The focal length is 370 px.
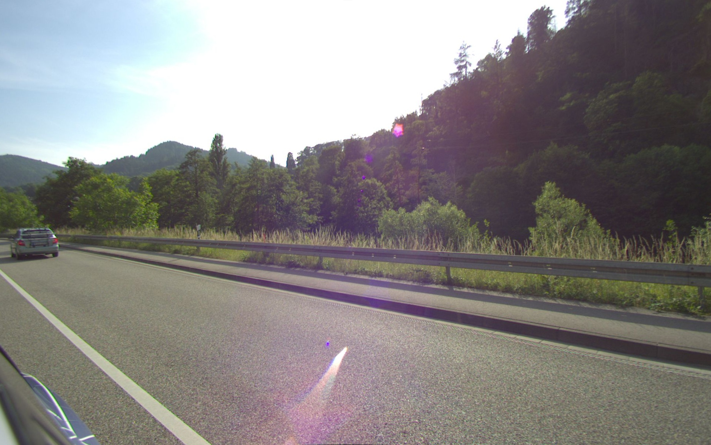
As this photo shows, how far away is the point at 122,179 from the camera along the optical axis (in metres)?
30.3

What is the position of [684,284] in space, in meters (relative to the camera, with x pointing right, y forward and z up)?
(5.06, 5.59, -0.93)

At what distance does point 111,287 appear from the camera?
9.21 m

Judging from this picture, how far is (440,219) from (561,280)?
1879 cm

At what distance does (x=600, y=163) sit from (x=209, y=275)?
2554 inches

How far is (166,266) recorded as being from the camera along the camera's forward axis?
44.3ft

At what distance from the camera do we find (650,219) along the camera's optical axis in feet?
165

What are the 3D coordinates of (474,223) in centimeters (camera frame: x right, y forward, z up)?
(817, 2425, -17)

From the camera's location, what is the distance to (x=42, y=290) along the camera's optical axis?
8.86 m

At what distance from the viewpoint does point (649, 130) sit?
64.9 meters

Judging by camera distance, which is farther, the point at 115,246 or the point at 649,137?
the point at 649,137

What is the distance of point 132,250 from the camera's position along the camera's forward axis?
21149 mm

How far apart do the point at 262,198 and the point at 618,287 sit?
127 ft

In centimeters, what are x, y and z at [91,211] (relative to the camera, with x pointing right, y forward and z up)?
(-2061, 2945, 74)

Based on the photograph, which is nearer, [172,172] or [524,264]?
[524,264]

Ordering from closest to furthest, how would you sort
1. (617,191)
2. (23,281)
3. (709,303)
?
(709,303), (23,281), (617,191)

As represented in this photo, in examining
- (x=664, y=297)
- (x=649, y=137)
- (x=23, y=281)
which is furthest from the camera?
(x=649, y=137)

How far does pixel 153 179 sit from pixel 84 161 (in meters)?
13.8

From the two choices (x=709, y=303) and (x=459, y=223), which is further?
(x=459, y=223)

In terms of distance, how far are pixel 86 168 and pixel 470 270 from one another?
166 feet

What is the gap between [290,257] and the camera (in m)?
11.5

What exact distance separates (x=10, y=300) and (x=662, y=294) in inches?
475

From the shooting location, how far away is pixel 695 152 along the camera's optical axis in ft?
168
